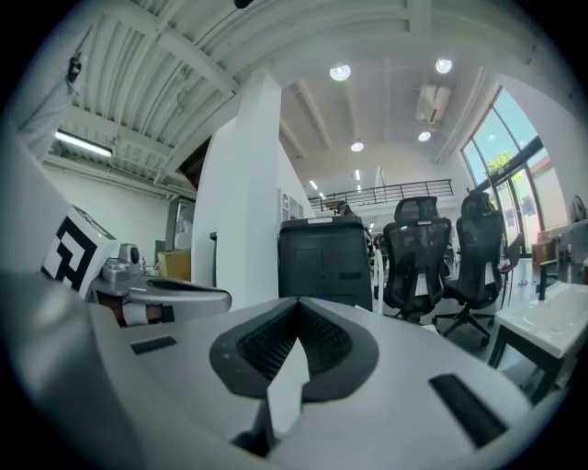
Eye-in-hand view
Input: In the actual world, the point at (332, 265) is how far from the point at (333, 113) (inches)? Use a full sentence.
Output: A string stretched from the point at (332, 265) to the point at (333, 113) would measure 217.3 in.
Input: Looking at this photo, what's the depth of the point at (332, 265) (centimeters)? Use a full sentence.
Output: Relative to the camera, the point at (332, 265) sits at a depth of 72.5 cm.
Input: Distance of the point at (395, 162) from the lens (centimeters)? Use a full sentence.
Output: In camera coordinates, the point at (395, 162) has a depth of 482.2 cm.
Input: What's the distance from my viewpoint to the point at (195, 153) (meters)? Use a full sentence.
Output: Looking through the camera, the point at (195, 153) is about 1.857 m away.
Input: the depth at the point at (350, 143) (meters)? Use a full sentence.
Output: The point at (350, 143) has a depth from the camera of 5.203 m.
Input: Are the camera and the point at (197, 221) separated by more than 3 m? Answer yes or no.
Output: no
